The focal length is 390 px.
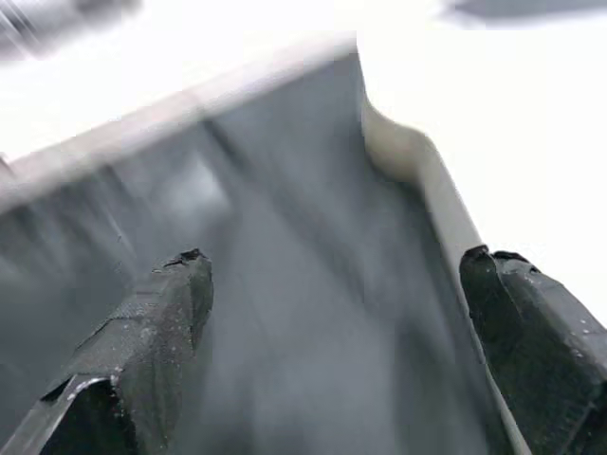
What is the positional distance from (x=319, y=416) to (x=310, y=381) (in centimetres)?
1.3

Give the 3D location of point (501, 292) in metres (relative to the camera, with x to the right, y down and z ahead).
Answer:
(0.041, 0.014, 0.081)

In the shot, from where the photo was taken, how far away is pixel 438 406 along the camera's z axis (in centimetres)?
14.2

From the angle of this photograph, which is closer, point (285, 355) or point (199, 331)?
point (199, 331)

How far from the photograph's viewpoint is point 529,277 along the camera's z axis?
7.8 centimetres

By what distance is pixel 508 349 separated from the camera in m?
0.08

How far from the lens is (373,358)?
154 mm

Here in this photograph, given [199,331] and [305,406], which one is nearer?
[199,331]

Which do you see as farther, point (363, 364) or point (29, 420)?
point (363, 364)

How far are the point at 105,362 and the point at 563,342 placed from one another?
74 mm

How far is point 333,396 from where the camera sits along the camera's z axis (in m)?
0.15

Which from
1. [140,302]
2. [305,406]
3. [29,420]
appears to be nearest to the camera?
[29,420]

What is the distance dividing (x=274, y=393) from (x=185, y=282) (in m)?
0.09

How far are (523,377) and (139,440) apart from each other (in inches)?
2.73

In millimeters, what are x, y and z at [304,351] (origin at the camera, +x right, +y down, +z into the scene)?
(-1, 52, 159)

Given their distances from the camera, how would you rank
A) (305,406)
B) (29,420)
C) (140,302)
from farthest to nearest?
(305,406) > (140,302) > (29,420)

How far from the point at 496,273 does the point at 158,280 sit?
72 millimetres

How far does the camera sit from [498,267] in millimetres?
84

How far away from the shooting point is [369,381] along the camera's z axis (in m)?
0.15

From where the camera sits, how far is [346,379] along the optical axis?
15.1cm

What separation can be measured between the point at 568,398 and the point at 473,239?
76 mm

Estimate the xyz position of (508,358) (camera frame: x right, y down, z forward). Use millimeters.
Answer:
(41, 27, 79)

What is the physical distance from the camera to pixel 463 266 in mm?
100
